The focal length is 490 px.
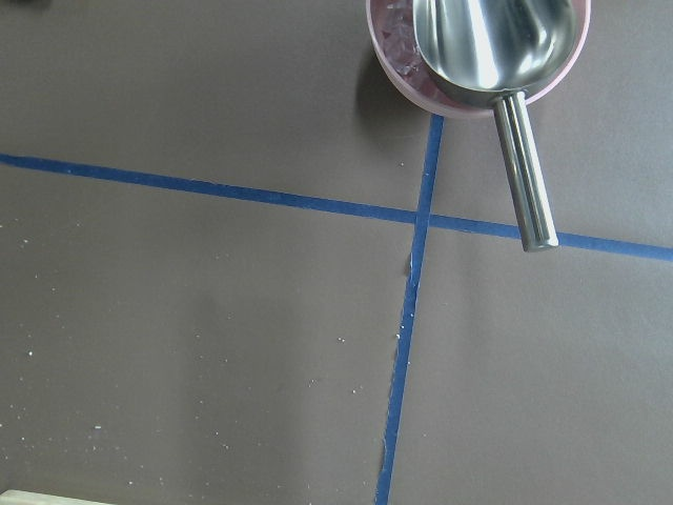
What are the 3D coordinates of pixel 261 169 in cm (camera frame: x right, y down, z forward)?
(-6.1, -6.5, 39.0)

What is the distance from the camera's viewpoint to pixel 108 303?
1.274 feet

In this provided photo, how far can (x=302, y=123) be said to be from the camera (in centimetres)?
39.1

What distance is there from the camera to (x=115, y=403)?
1.265 ft

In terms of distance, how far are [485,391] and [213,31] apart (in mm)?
361

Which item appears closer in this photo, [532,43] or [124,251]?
[532,43]

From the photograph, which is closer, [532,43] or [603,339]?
[532,43]

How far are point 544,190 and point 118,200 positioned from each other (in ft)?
1.034

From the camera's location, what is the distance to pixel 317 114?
39.1cm

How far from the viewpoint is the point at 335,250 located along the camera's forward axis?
1.270ft

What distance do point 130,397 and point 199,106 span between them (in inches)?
9.38

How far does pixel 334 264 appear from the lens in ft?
1.269

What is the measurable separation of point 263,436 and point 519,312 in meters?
0.224

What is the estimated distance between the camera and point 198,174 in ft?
1.281

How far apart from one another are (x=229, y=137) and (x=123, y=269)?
13.6cm

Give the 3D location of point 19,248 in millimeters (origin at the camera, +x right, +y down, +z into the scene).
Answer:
(-256, -2, 391)

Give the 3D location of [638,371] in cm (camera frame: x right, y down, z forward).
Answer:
(23.7, 9.5, 38.1)

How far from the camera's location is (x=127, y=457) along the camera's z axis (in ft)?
1.260

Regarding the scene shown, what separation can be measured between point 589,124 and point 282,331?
0.969 ft

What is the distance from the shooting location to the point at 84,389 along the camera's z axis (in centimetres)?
38.6

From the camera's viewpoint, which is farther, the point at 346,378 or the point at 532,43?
the point at 346,378
